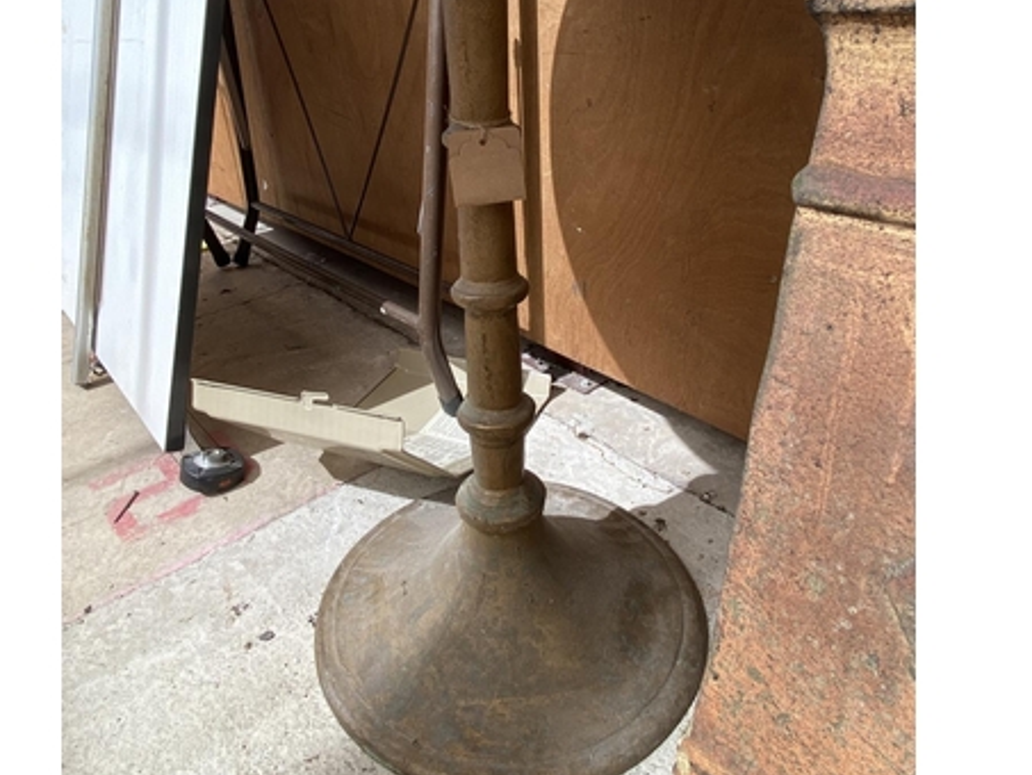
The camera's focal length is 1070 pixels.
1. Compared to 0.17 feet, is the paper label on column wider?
yes
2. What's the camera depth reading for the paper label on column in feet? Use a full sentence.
Along the camera's viewing axis, the paper label on column is 3.3 feet out.
